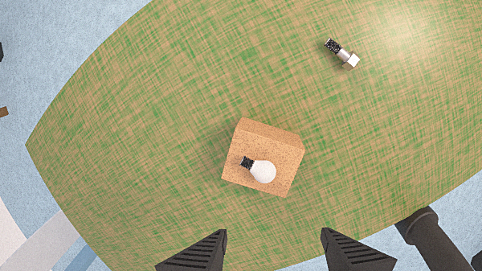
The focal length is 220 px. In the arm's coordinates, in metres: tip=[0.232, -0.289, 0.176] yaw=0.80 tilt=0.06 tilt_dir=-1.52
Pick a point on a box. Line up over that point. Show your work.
Box: at (263, 148)
Going straight down, the gripper lands at: (273, 172)
Offset right in the image ≈ -0.011 m
Offset up in the image ≈ 0.020 m
Image right, in the arm's axes = (cos(yaw), sin(yaw)) = (cos(0.80), sin(0.80)) = (0.697, 0.717)
Image up, in the arm's axes = (-sin(yaw), cos(yaw)) = (-0.717, 0.697)
Move = offset right · image right + offset up · image up = -0.011 · (0.697, 0.717) + 0.020 · (-0.717, 0.697) = (-0.022, 0.006) m
New position = tip + move = (0.232, -0.289) + (-0.022, 0.006) = (0.210, -0.283) m
Distance to move = √((-0.022)² + 0.006²) = 0.023 m
Lined up before moving (within 0.02 m)? 0.023 ≥ 0.02, so no
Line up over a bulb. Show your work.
Bulb: at (259, 169)
Going straight down, the gripper lands at: (273, 172)
Offset right in the image ≈ -0.015 m
Offset up in the image ≈ 0.004 m
Image right, in the arm's axes = (cos(yaw), sin(yaw)) = (cos(0.80), sin(0.80)) = (0.697, 0.717)
Image up, in the arm's axes = (-sin(yaw), cos(yaw)) = (-0.717, 0.697)
Move = offset right · image right + offset up · image up = -0.015 · (0.697, 0.717) + 0.004 · (-0.717, 0.697) = (-0.013, -0.008) m
New position = tip + move = (0.232, -0.289) + (-0.013, -0.008) = (0.219, -0.297) m
Distance to move = √((-0.013)² + (-0.008)²) = 0.015 m
Lined up before moving (within 0.02 m)? 0.015 < 0.02, so yes
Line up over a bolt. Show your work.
Bolt: at (343, 54)
Going straight down, the gripper lands at: (273, 172)
Offset right in the image ≈ 0.093 m
Offset up in the image ≈ 0.137 m
Image right, in the arm's axes = (cos(yaw), sin(yaw)) = (cos(0.80), sin(0.80)) = (0.697, 0.717)
Image up, in the arm's axes = (-sin(yaw), cos(yaw)) = (-0.717, 0.697)
Move = offset right · image right + offset up · image up = 0.093 · (0.697, 0.717) + 0.137 · (-0.717, 0.697) = (-0.033, 0.162) m
New position = tip + move = (0.232, -0.289) + (-0.033, 0.162) = (0.199, -0.127) m
Distance to move = √((-0.033)² + 0.162²) = 0.165 m
Lined up before moving (within 0.02 m)? 0.165 ≥ 0.02, so no
